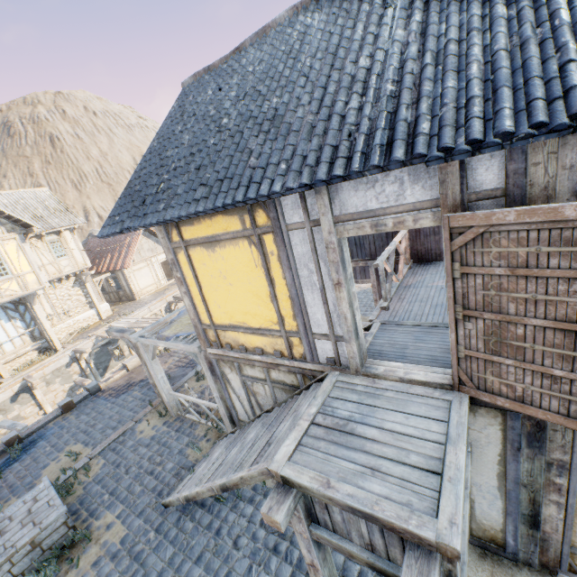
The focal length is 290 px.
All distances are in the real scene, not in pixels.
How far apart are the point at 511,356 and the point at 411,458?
147 centimetres

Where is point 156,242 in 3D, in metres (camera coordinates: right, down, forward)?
(-12.52, -4.40, 27.34)

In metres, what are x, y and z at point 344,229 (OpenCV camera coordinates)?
(0.71, -0.74, 3.62)

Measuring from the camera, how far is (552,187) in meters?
2.51

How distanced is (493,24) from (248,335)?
5.09 m

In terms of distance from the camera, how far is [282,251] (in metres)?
4.24

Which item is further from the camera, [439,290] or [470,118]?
[439,290]

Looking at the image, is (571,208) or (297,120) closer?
(571,208)

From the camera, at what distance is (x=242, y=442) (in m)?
5.35

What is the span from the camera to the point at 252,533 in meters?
5.51

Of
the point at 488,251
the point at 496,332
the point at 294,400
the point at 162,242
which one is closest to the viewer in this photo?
the point at 488,251

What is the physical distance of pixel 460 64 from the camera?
8.54 ft

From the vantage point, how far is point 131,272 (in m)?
24.9

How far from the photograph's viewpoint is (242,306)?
524 cm

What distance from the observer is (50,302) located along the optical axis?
19453 mm

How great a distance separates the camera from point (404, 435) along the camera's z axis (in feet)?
10.6

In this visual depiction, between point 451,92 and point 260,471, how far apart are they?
4.28 m

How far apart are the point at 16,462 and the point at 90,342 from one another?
990 centimetres

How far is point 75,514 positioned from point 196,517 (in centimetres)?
324

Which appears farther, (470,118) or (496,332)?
(496,332)

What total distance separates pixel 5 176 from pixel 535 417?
3774 inches

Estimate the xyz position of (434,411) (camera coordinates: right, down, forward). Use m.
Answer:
(1.73, 1.47, 3.44)

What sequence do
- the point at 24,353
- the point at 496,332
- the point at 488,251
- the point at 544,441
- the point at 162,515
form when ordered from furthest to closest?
1. the point at 24,353
2. the point at 162,515
3. the point at 544,441
4. the point at 496,332
5. the point at 488,251
